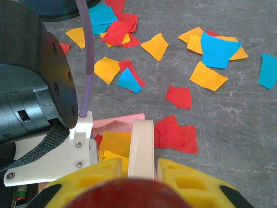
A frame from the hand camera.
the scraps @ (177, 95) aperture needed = 43mm
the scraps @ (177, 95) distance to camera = 287mm
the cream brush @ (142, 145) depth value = 160mm
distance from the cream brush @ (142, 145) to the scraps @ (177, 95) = 150mm
